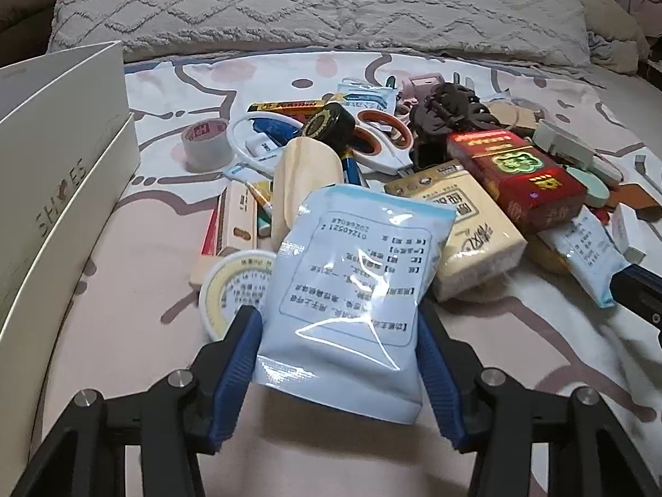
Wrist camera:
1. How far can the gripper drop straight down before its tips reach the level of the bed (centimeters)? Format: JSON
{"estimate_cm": 3.2}
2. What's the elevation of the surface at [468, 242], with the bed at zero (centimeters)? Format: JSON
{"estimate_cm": 3.3}
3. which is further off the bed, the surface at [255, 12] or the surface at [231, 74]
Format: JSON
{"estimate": "surface at [255, 12]"}
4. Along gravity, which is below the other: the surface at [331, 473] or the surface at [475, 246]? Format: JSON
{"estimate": "surface at [331, 473]"}
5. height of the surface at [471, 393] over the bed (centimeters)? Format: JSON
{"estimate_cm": 7.0}
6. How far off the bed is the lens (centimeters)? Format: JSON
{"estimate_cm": 14.7}
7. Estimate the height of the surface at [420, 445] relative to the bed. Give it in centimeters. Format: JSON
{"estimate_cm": 0.0}
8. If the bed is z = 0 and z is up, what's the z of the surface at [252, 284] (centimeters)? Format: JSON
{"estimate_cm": 2.4}
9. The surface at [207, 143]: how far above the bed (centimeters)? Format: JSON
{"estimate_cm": 2.1}
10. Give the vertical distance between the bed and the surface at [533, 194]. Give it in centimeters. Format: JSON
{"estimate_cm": 5.1}
